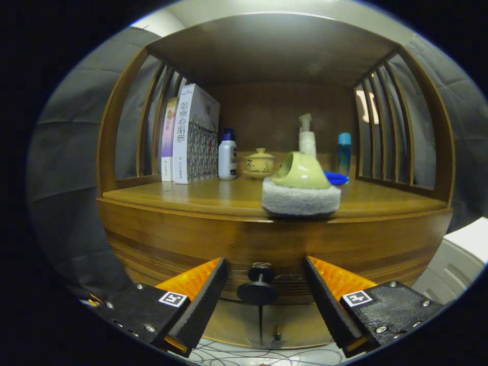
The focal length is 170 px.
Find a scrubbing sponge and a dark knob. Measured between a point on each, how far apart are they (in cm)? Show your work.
Scrubbing sponge: pixel (286, 200), depth ≈ 13.7 cm
Dark knob: pixel (257, 293), depth ≈ 10.6 cm
Offset across the image ≈ 8.6 cm
Depth offset = 13.7 - 10.6 = 3.1 cm
Distance = sqrt(offset across the image^2 + depth offset^2) = sqrt(8.6^2 + 3.1^2) = 9.1 cm
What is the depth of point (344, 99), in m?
0.426
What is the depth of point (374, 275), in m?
0.145
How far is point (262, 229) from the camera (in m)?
0.145
